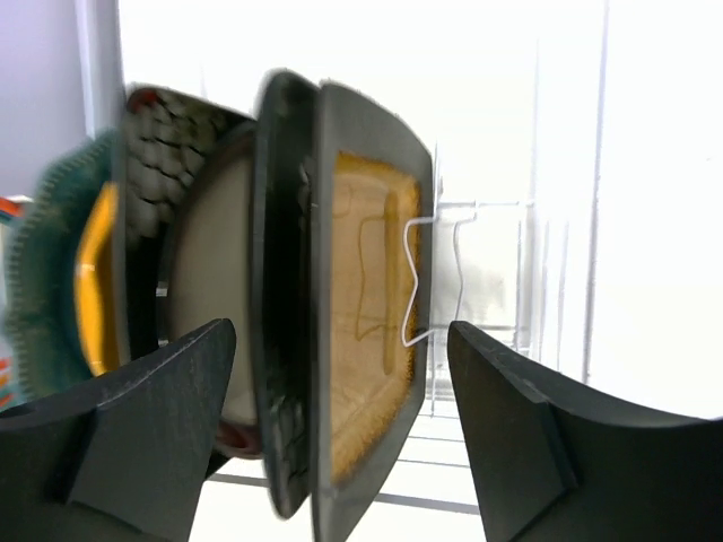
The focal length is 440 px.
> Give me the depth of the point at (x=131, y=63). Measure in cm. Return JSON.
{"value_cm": 39.6}
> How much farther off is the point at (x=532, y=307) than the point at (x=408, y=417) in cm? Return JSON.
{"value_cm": 5.7}
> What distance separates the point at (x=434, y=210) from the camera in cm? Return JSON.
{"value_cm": 35.3}
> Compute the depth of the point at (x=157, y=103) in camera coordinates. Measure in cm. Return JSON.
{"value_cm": 19.0}
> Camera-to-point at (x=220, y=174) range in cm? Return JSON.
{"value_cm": 21.0}
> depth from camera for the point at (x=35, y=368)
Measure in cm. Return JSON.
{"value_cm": 21.7}
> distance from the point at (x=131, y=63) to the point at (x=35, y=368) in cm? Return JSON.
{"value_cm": 30.3}
